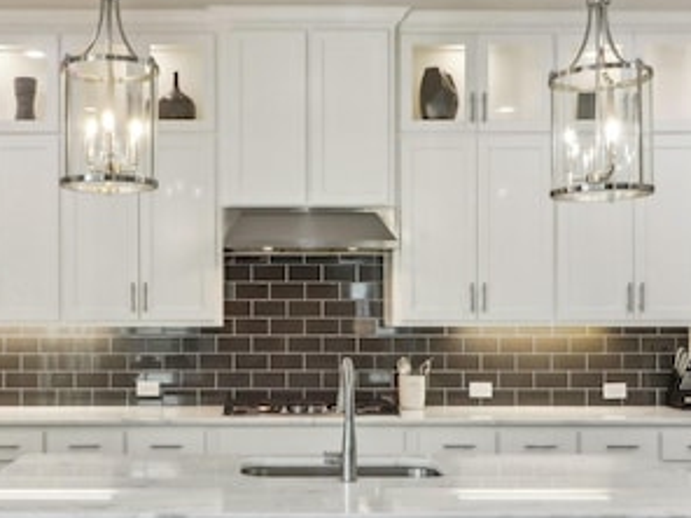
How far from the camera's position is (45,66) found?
5089 millimetres

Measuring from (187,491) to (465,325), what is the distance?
2648 mm

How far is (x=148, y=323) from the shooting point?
4.94m

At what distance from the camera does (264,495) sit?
2637mm

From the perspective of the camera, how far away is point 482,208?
4989 mm

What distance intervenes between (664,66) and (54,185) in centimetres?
333

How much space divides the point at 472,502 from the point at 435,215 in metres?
2.59

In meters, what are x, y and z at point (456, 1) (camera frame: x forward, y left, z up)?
(4.84, -0.56, 1.30)

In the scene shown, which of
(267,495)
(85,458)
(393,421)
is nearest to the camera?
(267,495)

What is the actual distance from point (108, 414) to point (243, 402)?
75cm

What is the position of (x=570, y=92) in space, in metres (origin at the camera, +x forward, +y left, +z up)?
(2.47, -0.59, 0.43)

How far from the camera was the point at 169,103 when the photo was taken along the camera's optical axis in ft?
16.4

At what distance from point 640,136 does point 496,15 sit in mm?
2746

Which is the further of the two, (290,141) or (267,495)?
(290,141)

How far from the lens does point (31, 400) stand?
17.1 ft

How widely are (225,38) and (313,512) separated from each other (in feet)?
10.3

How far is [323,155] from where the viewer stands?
4.92 m

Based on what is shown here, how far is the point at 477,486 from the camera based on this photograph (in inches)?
111

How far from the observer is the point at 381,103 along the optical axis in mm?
4931

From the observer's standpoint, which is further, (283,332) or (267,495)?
(283,332)

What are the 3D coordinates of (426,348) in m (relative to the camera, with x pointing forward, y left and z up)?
(5.30, -0.46, -0.51)

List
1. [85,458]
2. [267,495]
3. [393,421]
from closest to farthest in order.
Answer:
[267,495]
[85,458]
[393,421]
